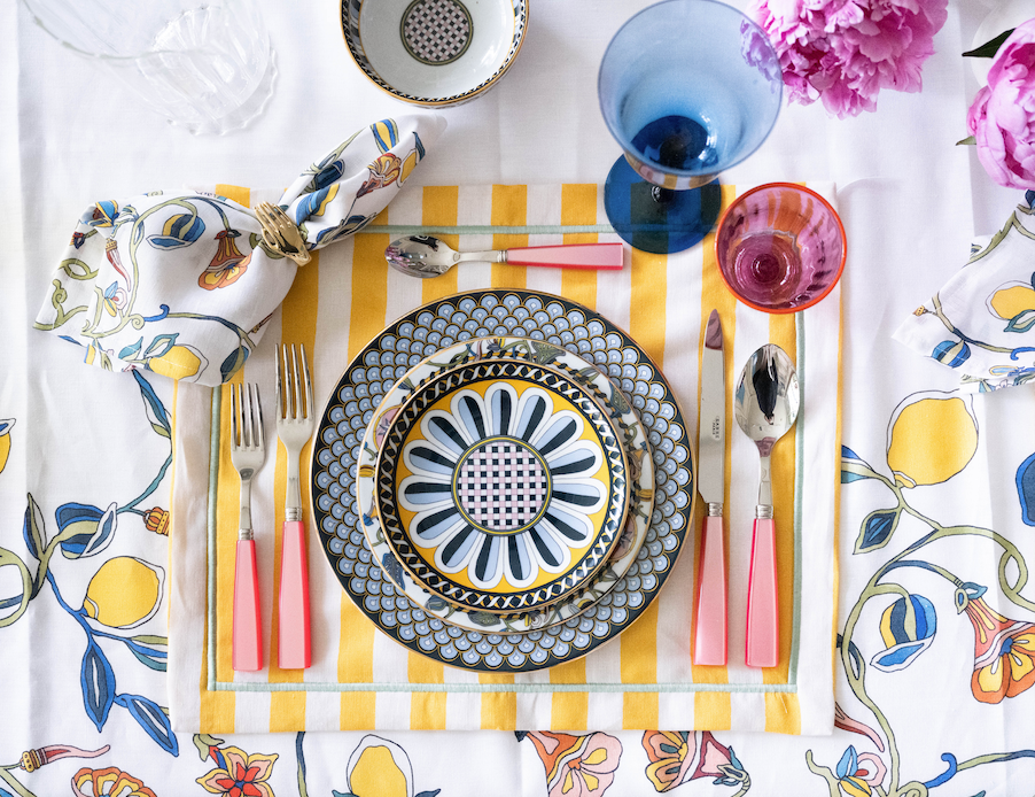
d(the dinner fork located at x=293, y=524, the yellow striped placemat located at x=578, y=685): 0.229 m.
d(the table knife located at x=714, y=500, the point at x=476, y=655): 0.194 m.
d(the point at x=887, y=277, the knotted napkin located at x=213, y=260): 0.482 m.
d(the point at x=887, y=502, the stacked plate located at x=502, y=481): 0.275 m.
